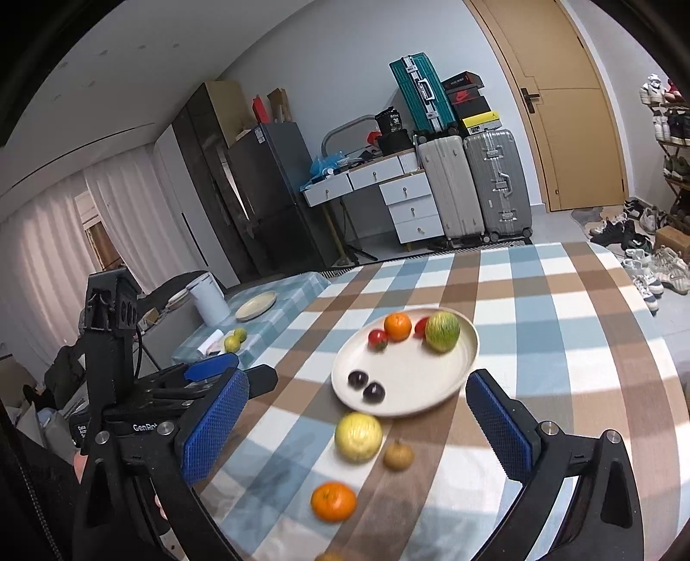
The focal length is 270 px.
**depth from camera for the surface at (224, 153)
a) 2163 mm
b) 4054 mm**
a)

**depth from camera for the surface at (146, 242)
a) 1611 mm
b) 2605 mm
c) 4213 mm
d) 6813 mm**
b)

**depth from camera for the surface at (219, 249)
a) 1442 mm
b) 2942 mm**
b)

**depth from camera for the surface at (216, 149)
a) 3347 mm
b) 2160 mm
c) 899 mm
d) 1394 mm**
b)

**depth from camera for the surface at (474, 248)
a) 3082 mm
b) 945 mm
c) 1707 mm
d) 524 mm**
c)

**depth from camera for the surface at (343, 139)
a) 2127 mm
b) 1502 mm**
a)

